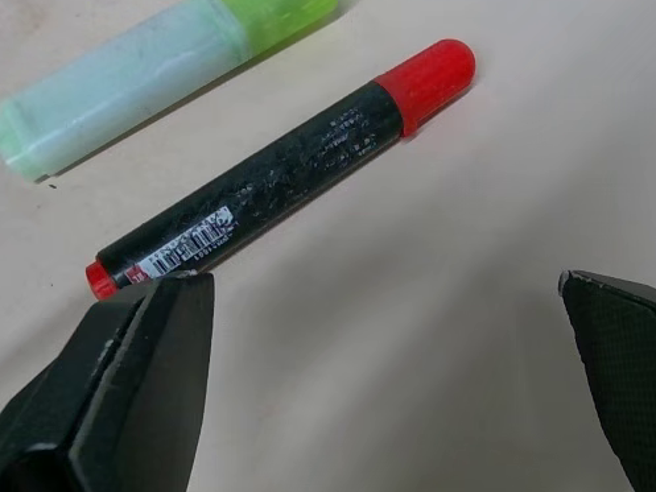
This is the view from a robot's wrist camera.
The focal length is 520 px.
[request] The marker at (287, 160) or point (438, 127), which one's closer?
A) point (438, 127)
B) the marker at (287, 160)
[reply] B)
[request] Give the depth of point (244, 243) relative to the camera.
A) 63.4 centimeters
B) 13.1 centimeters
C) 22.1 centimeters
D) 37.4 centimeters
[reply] B)
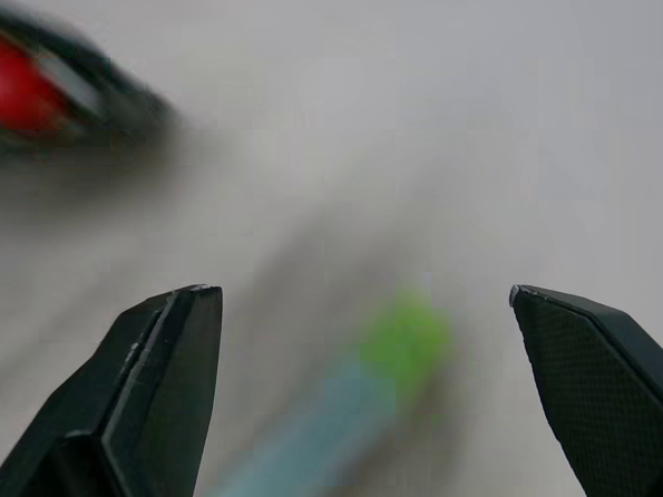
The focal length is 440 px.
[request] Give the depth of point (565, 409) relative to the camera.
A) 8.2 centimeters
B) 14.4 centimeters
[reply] A)
